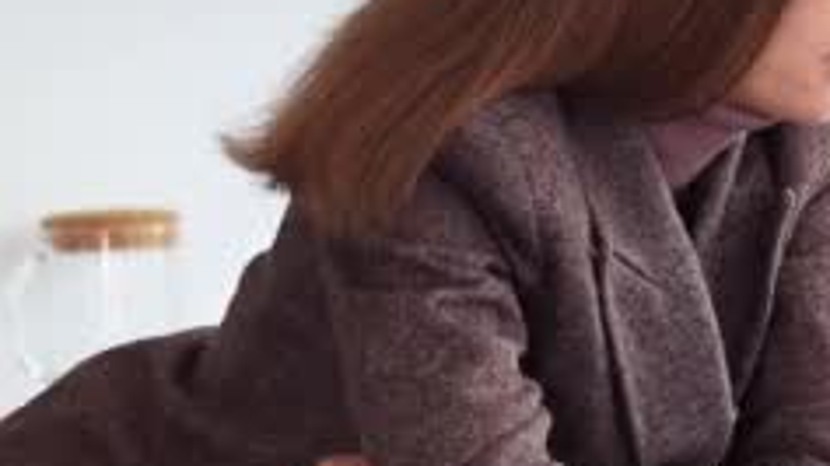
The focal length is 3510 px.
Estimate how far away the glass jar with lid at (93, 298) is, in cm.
339.8
